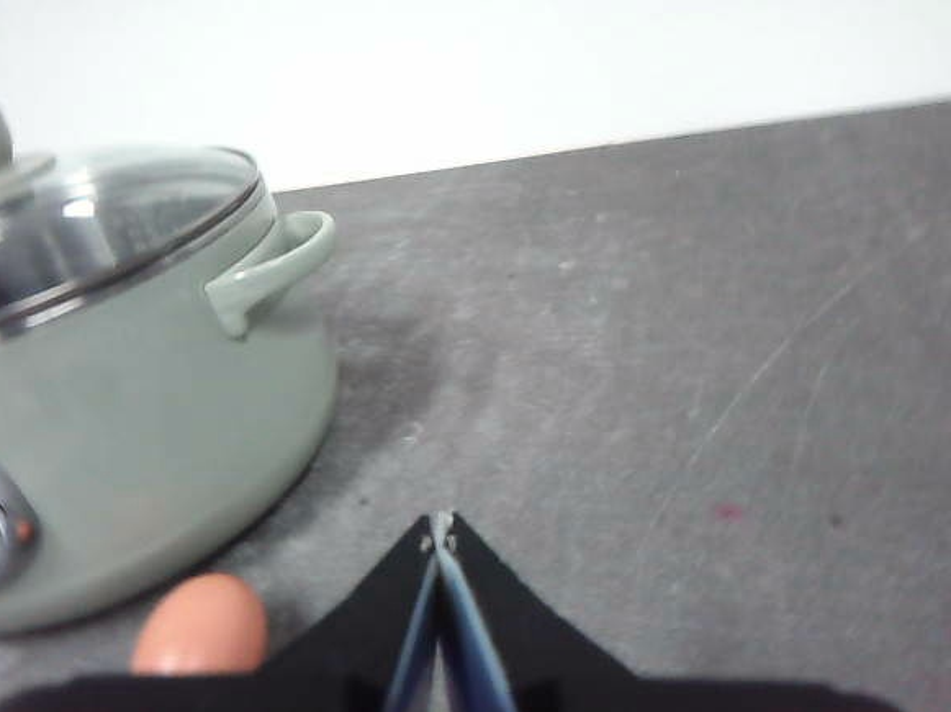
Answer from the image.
Which way in the image should the lid be dragged so it ends up nearer the egg @ (207, 629), right or left?
=> Right
Which is horizontally closer to the left edge of the image, the egg @ (207, 629) or the lid?
=> The lid
If objects were handed over in order from the top of the image to the bottom, which of the egg @ (207, 629) or the lid would be handed over last?
=> The egg
